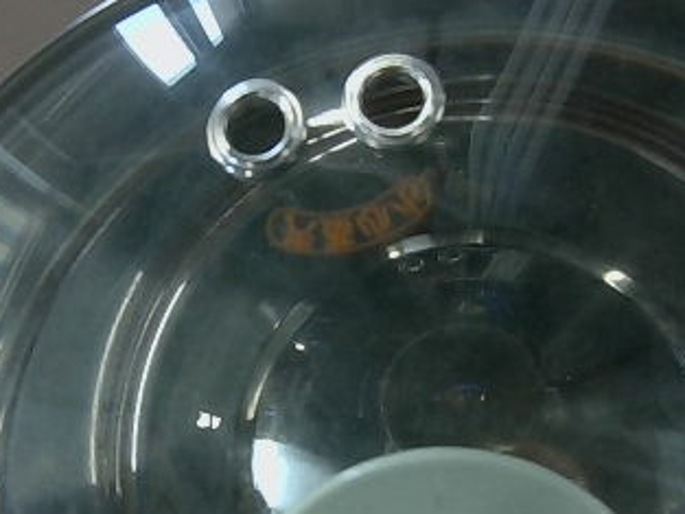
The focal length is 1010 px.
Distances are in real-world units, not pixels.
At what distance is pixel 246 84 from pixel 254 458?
115mm

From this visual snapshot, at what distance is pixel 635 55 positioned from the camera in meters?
0.193

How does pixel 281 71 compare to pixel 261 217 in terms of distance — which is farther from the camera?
pixel 261 217

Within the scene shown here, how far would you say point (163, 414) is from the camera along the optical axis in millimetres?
259

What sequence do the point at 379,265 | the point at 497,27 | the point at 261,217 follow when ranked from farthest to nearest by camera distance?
the point at 379,265 → the point at 261,217 → the point at 497,27

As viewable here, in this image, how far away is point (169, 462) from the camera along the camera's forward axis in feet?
0.859

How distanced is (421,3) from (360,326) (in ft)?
0.348

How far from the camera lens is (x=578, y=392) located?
0.268 m

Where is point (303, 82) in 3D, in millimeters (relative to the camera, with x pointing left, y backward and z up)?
(8, -202, 34)

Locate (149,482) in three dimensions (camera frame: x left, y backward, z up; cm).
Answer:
(5.0, -25.8, -5.8)

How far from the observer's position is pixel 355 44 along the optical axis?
197 mm

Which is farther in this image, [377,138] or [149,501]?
[149,501]

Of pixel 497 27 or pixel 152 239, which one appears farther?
pixel 152 239

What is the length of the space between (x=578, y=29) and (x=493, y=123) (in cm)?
3.8

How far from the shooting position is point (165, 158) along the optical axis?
0.204m

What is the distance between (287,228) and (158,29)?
0.075 metres

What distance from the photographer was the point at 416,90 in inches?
8.37

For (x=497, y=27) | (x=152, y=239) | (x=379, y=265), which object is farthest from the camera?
(x=379, y=265)

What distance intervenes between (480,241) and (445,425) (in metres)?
0.052

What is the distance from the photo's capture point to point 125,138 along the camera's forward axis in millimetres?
195

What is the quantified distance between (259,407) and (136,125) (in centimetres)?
10.2

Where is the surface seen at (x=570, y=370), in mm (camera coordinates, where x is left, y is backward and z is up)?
(-61, -268, -30)

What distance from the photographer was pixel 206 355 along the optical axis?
0.261 meters
